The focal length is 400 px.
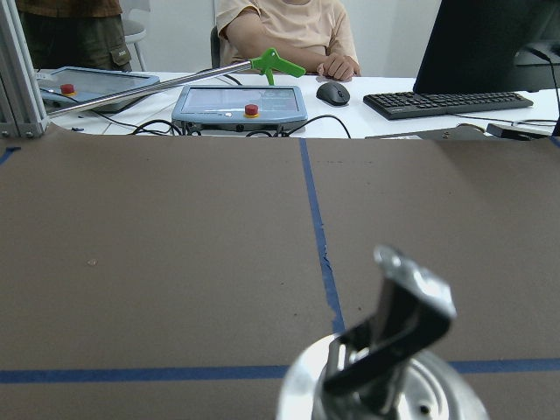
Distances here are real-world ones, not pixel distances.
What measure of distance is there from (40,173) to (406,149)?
1.635 feet

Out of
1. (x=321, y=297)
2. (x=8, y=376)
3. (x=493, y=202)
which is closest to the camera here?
(x=8, y=376)

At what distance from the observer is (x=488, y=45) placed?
0.682 meters

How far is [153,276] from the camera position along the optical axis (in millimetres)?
362

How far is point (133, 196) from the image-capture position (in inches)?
18.43

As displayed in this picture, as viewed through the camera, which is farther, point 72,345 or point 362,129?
point 362,129

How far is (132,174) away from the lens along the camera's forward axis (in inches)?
19.98

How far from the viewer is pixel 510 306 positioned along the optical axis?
351 millimetres

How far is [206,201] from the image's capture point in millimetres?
465

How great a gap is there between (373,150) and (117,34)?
1.303 metres

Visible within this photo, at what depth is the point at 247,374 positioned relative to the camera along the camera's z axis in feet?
0.936

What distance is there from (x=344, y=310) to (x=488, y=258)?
17.1 cm

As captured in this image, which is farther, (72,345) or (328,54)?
(328,54)

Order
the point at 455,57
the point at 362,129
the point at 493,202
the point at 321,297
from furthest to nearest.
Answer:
the point at 362,129 > the point at 455,57 > the point at 493,202 > the point at 321,297

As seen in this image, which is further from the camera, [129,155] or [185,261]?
[129,155]

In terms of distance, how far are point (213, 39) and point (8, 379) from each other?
56.21 inches

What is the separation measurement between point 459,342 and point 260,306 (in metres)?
0.160

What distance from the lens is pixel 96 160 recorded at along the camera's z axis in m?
0.533

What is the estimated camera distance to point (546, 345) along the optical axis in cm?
31.8

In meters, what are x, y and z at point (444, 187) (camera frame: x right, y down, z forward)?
(0.207, -0.027, 0.515)

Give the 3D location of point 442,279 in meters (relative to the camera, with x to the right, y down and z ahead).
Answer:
(0.149, 0.066, 0.375)

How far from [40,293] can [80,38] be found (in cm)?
136.0

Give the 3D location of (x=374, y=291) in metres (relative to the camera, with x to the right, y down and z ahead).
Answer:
(0.082, 0.074, 0.358)
